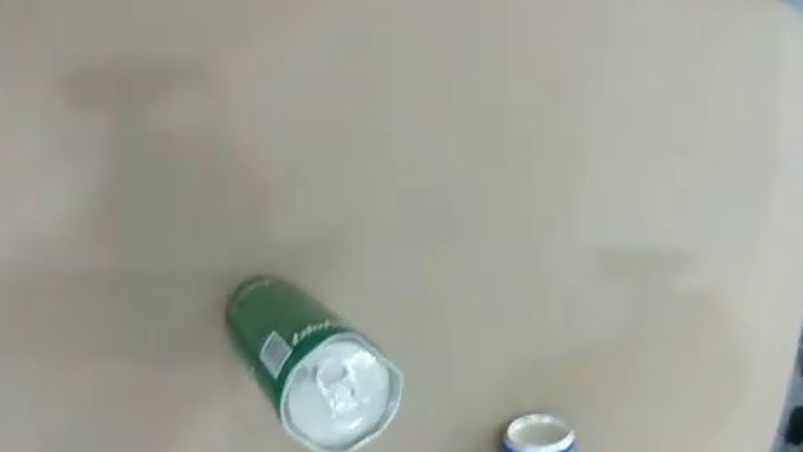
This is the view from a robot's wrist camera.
required jaw opening for the green can	4.3 cm
